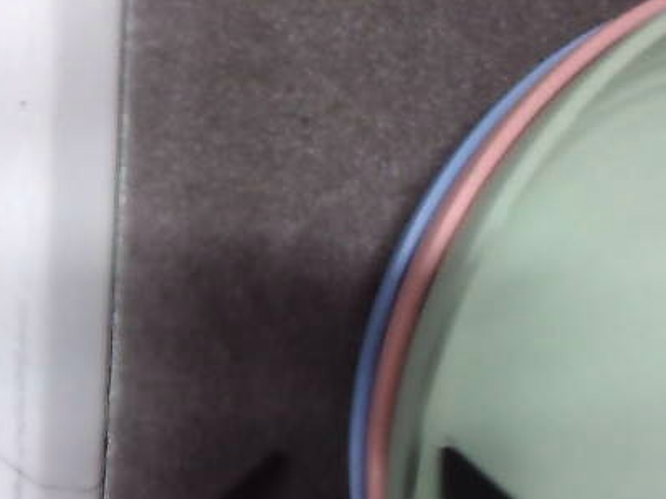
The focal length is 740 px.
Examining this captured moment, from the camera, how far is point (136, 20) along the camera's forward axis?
0.493ft

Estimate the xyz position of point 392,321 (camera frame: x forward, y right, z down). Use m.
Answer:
(0.149, 0.012, 0.015)

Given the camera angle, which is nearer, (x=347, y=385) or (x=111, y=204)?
(x=111, y=204)

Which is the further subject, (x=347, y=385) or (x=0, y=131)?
(x=347, y=385)

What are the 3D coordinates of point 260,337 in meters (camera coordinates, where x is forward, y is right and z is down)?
(0.167, -0.016, 0.020)

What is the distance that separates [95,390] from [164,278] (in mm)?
27

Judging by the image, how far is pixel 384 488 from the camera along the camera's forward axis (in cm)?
13.5

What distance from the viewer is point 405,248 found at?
155 mm

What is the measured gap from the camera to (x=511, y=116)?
14.4 cm

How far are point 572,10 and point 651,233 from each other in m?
0.059

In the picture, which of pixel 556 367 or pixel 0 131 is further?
pixel 556 367

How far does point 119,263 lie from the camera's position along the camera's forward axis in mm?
154

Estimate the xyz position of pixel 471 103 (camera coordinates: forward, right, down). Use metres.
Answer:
(0.181, 0.034, -0.035)

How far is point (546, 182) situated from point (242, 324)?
0.239 feet

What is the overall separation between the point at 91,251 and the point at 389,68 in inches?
3.02

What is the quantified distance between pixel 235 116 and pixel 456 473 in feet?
0.293

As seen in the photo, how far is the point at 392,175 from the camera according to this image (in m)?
0.176

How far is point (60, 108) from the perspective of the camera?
14.6 centimetres

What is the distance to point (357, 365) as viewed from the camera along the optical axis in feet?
0.582

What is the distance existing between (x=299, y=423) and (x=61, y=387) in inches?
2.09

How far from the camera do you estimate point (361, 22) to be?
16.8 centimetres
